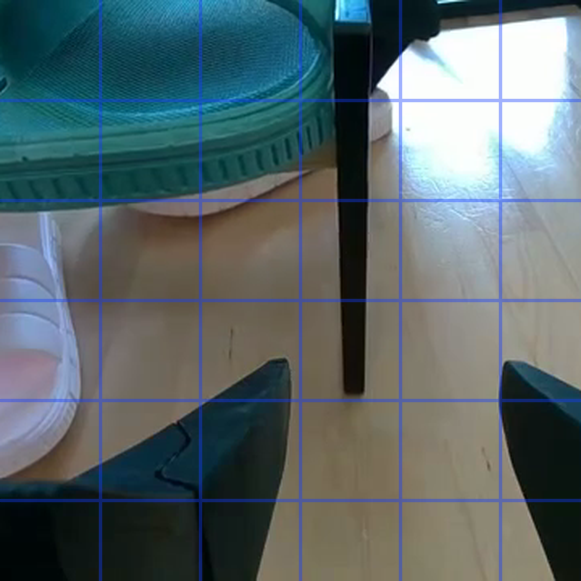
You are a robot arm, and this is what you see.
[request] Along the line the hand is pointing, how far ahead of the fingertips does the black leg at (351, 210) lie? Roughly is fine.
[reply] Around 4 inches
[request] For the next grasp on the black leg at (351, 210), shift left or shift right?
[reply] Left
